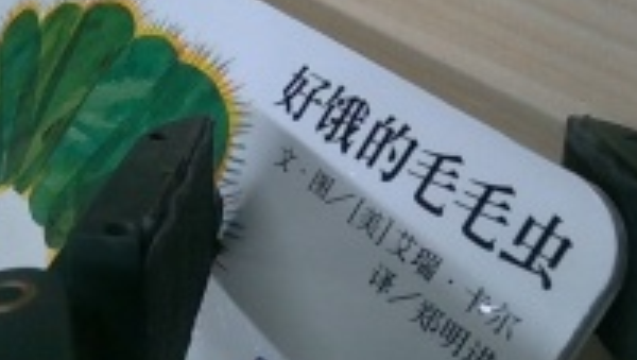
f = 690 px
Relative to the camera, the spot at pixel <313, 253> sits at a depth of 9.8 cm.
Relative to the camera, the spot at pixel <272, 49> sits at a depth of 11.5 cm.
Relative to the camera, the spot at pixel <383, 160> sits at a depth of 9.4 cm.
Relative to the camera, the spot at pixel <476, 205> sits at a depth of 8.6 cm.
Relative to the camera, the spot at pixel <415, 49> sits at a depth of 13.1 cm.
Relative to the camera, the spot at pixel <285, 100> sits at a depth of 10.9 cm.
